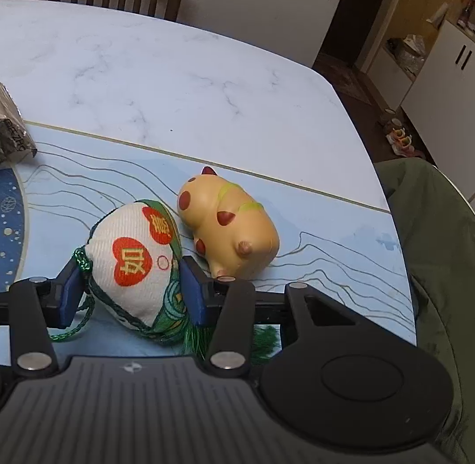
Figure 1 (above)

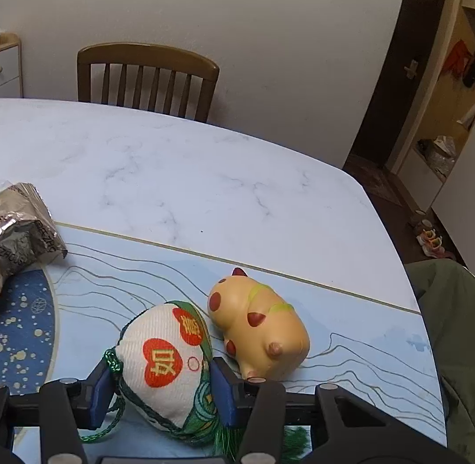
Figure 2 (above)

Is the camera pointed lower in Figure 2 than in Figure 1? No.
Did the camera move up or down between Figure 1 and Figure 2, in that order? Up.
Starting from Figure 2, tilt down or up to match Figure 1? Down.
